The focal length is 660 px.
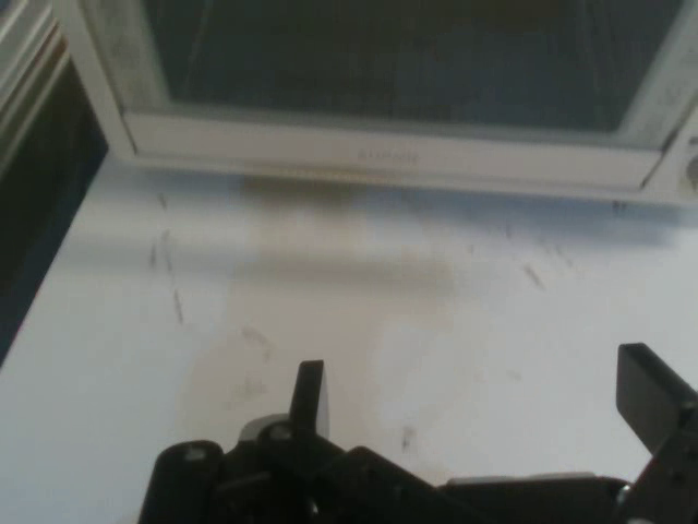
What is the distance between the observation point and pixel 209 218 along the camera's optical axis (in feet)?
1.778

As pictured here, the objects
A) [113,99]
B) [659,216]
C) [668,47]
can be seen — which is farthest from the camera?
[659,216]

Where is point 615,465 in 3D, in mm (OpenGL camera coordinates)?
(178, -137, -447)

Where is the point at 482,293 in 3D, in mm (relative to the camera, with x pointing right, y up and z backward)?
(103, -25, -513)

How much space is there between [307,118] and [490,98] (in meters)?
0.131

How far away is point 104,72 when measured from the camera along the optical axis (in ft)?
1.484

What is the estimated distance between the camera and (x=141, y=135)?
1.649 ft

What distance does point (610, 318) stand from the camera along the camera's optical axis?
505 mm

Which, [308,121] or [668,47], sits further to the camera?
[308,121]

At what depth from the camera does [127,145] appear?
513mm

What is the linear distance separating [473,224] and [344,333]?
5.80 inches

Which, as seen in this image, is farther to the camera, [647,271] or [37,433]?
[647,271]

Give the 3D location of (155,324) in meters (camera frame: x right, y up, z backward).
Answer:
(-0.144, -0.047, -0.491)

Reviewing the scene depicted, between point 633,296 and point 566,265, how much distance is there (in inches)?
2.12

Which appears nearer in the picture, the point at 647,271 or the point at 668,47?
the point at 668,47

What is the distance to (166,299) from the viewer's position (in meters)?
0.502

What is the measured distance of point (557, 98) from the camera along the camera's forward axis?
45.7cm

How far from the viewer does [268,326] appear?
1.615ft

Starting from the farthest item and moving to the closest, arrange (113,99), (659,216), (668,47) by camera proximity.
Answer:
(659,216)
(113,99)
(668,47)

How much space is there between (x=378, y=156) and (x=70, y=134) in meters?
0.466

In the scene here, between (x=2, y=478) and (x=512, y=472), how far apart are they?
33.3cm

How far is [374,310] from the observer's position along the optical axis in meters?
0.502

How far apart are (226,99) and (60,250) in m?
0.182
